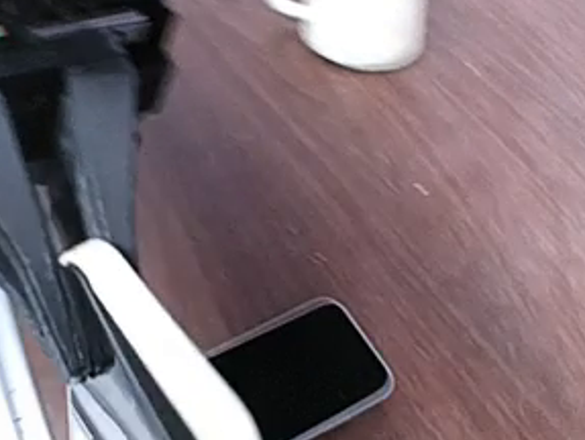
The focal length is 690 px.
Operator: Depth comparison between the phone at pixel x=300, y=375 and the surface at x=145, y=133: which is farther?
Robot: surface at x=145, y=133
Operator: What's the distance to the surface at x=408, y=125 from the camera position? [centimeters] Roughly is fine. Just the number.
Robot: 52
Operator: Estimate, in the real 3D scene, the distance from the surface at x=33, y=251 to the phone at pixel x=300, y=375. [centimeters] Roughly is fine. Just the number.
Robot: 25
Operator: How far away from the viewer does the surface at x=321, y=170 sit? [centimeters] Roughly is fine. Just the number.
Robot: 49
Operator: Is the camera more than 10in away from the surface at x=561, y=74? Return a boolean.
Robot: true
